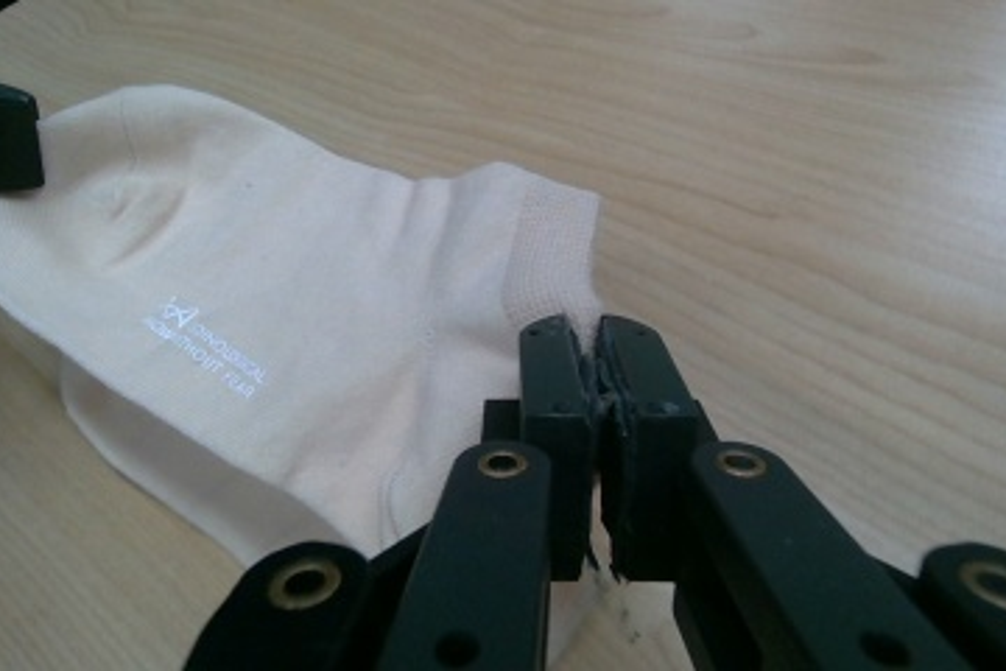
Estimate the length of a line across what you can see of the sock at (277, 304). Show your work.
Real size ≈ 11.2 cm
Edge pixels: (222, 543), (314, 145)
Size in pixels = sqrt((314 - 222)^2 + (543 - 145)^2) = 408 px
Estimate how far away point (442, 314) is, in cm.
11.6
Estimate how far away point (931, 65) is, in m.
0.227
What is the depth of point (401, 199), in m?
0.150
